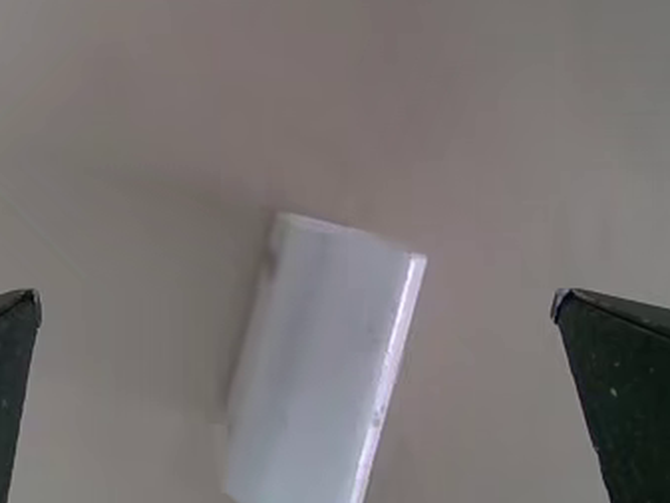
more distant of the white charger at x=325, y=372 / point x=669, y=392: the white charger at x=325, y=372
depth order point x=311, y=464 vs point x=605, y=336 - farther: point x=311, y=464
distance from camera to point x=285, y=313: 14 centimeters
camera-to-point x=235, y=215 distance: 15 centimeters
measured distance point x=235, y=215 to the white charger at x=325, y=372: 4 centimeters
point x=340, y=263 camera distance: 13 centimeters
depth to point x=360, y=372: 14 centimeters
